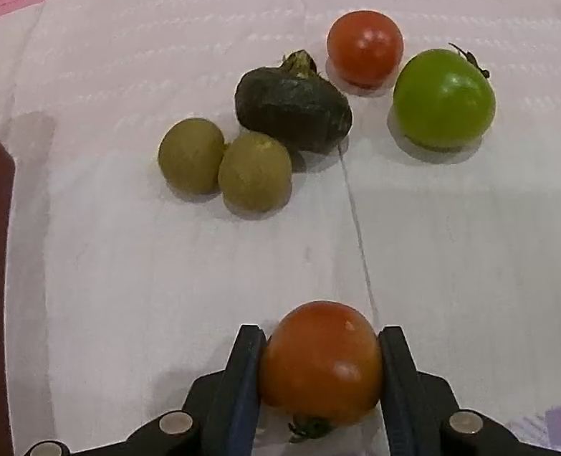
Nearer to camera: pixel (354, 381), or pixel (11, 351)?
It looks like pixel (354, 381) is nearer.
Please tell me the depth of pixel (337, 243) as seen from the camera.
14.5cm.
What distance is pixel (439, 407) from the camera at?
Estimated at 8.0cm.
